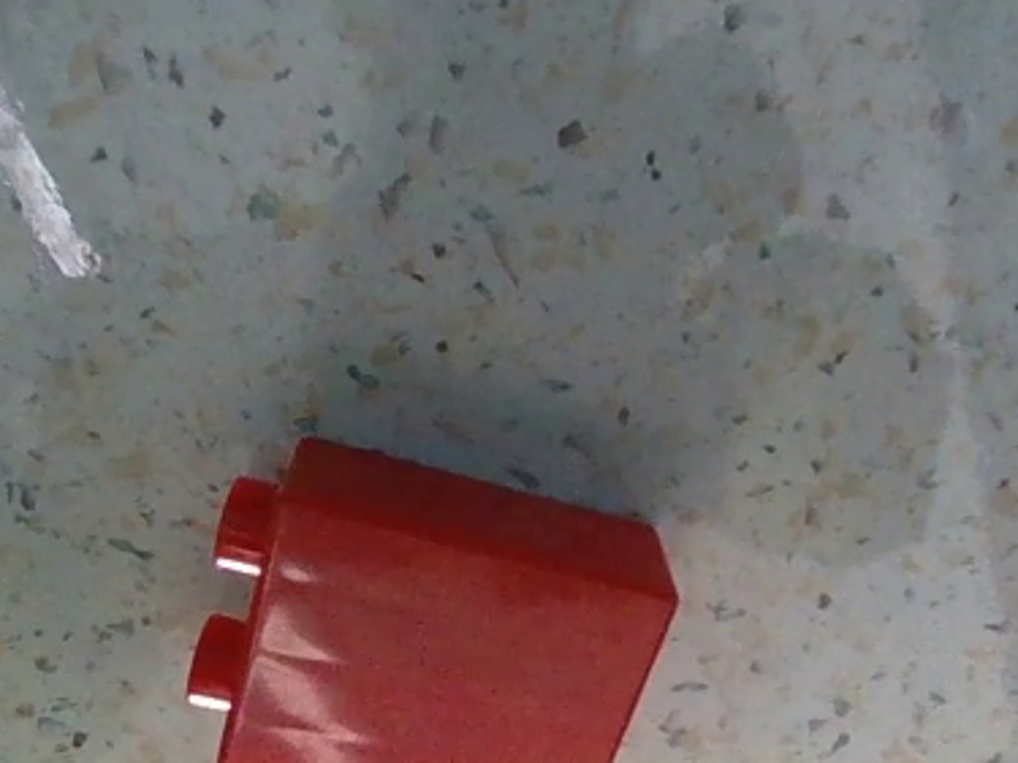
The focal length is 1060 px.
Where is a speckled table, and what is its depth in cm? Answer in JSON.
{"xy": [1013, 291], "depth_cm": 10.5}
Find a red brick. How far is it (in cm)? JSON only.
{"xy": [446, 642], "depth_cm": 9.9}
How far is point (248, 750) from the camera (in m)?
0.10
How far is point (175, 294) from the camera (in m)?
0.10
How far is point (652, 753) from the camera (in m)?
0.13
